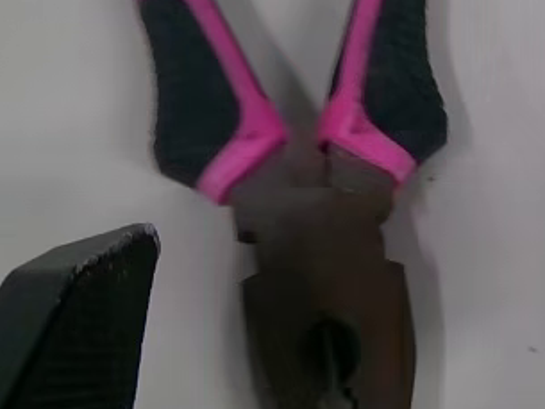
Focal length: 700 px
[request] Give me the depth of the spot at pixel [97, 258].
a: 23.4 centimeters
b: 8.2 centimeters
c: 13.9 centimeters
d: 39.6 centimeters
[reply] b: 8.2 centimeters
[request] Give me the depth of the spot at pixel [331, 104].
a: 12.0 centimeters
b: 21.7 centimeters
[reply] a: 12.0 centimeters
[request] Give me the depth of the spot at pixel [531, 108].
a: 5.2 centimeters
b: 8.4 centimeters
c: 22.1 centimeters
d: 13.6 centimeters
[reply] d: 13.6 centimeters
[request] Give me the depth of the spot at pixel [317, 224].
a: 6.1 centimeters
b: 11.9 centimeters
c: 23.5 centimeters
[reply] b: 11.9 centimeters
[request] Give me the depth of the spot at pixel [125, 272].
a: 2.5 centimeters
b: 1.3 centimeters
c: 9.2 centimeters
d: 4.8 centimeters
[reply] c: 9.2 centimeters
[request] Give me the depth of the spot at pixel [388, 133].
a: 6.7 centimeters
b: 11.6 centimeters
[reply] b: 11.6 centimeters
